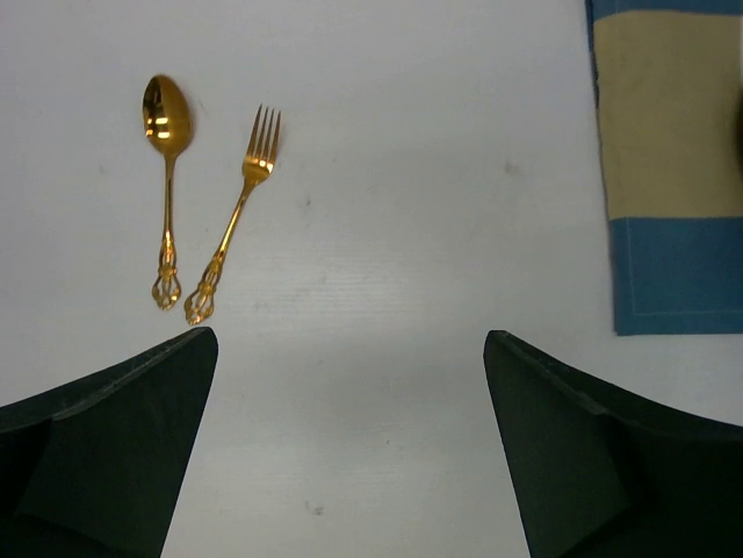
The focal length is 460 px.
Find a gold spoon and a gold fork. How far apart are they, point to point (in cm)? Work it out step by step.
Gold spoon: pixel (168, 130), depth ≈ 39.5 cm
Gold fork: pixel (259, 159), depth ≈ 41.1 cm
Gap in the image plane ≈ 7.9 cm
Depth gap = 41.1 - 39.5 = 1.6 cm
Distance = sqrt(gap in the image plane^2 + depth gap^2) = sqrt(7.9^2 + 1.6^2) = 8.1 cm
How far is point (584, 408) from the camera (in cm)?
8.2
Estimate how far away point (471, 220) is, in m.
0.42
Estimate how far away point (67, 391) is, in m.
0.09
